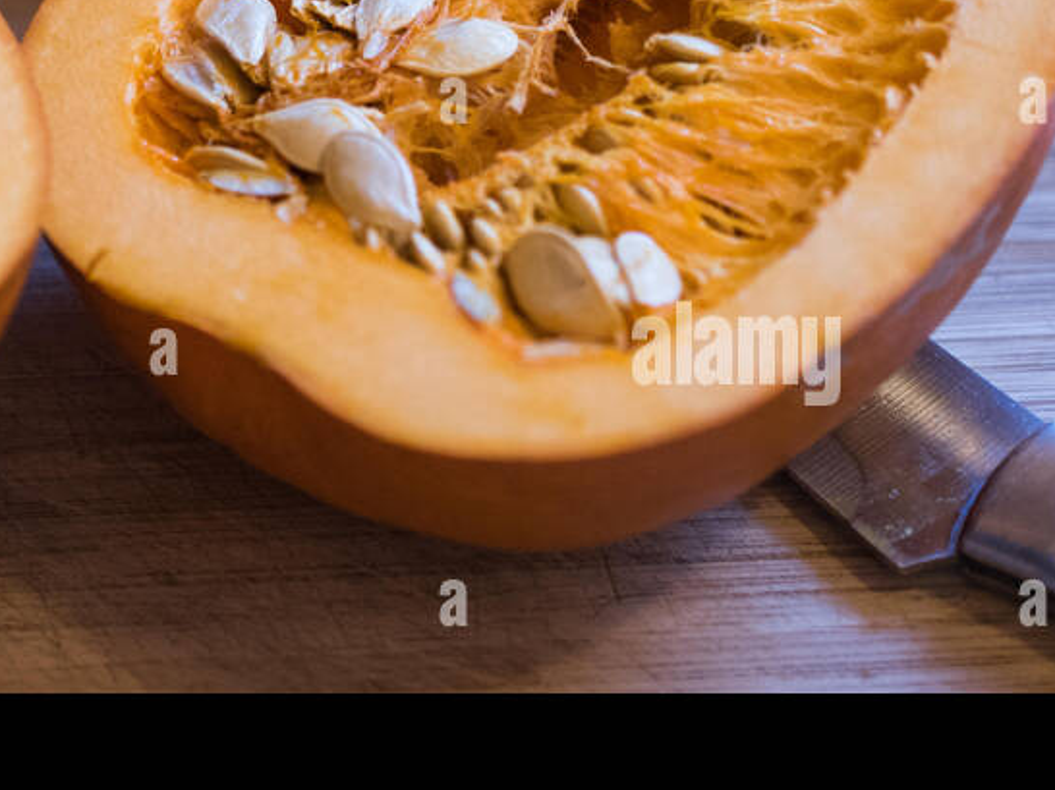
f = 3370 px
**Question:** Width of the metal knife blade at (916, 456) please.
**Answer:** It measures about 34mm.

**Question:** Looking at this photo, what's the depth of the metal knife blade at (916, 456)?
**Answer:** Close to 576mm.

